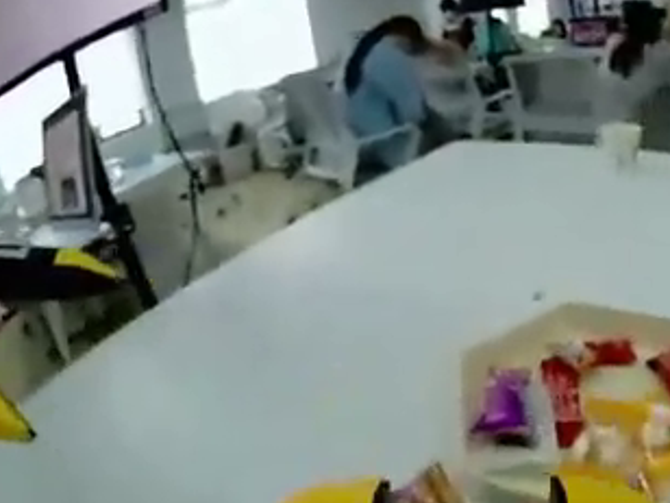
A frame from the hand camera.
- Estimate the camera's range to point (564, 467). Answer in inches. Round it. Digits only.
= 9
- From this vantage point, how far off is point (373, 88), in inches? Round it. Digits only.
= 75
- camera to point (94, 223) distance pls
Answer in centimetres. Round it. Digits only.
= 73
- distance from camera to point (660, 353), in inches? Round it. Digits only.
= 12
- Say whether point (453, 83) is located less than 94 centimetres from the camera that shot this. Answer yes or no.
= no
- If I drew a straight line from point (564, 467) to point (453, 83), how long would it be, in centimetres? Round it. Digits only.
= 227
